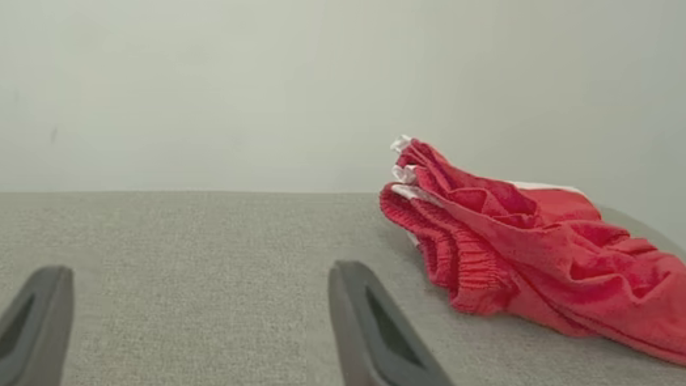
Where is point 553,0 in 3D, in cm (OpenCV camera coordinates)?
(18.7, -17.6, 66.3)

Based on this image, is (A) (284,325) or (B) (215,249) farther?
(B) (215,249)

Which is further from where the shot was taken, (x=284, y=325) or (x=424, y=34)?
(x=424, y=34)

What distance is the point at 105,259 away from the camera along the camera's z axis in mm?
365

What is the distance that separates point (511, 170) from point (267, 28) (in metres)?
0.290

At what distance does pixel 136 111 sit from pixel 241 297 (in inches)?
13.71

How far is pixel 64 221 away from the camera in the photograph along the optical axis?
413mm

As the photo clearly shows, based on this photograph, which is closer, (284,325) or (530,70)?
(284,325)

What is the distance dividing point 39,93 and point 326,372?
1.511ft

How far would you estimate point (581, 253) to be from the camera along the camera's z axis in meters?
0.342

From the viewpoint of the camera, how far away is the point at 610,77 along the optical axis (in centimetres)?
69.7

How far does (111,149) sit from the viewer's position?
0.633 m

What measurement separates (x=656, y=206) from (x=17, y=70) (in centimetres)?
67.5

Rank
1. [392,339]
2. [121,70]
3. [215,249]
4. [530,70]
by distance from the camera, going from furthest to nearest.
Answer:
1. [530,70]
2. [121,70]
3. [215,249]
4. [392,339]

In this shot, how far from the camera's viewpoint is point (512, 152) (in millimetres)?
707

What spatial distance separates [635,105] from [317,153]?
1.041 ft

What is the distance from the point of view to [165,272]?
14.20 inches

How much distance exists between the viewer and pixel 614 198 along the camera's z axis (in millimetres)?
742

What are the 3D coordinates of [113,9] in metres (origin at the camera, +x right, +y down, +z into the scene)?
(-0.216, -0.172, 0.592)

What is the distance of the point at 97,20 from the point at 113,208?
0.777 feet

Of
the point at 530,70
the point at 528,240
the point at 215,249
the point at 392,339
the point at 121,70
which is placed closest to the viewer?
the point at 392,339

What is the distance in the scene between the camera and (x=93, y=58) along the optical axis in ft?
1.975

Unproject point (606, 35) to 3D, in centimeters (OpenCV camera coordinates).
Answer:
(24.2, -14.6, 68.3)
